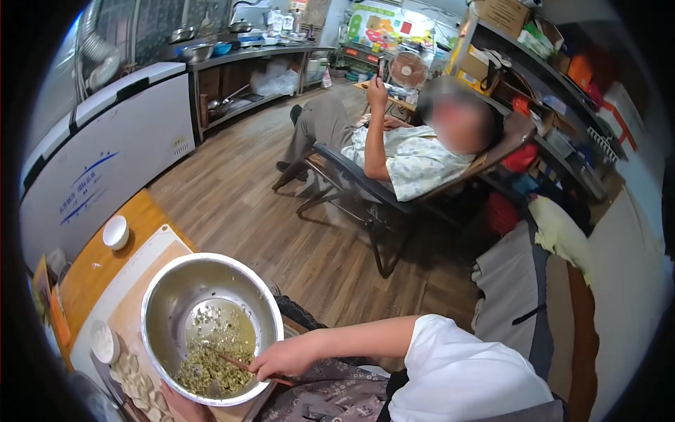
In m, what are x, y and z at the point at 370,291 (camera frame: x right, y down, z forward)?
(0.111, 0.479, 1.161)

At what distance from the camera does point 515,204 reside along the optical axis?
1.253 meters

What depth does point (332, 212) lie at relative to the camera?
1516mm

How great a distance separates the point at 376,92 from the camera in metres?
0.746

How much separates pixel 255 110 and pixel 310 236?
1.914 meters

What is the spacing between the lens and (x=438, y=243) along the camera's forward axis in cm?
147.0

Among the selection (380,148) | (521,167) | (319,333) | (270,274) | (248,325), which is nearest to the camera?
(319,333)

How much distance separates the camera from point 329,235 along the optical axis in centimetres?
137.2

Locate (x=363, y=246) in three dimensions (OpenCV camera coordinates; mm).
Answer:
(79, 257, 1374)

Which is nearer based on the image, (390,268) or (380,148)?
(380,148)

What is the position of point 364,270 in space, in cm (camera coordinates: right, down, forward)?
(8.2, 38.0, 125.1)

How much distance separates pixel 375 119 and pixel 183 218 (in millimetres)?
1301

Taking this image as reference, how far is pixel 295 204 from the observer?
1.440 meters

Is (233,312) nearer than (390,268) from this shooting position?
Yes

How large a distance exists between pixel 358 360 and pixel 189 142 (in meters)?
1.888

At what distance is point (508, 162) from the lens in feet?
4.322

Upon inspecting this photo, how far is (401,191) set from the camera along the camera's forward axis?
83.8 cm

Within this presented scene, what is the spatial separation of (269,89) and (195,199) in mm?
1719

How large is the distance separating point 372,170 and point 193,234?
3.637 ft

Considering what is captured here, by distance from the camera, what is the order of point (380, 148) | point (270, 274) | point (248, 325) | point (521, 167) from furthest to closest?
point (521, 167) > point (270, 274) > point (380, 148) > point (248, 325)

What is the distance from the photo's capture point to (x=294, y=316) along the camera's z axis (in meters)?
0.532

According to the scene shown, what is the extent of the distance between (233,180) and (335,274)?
1.014 m
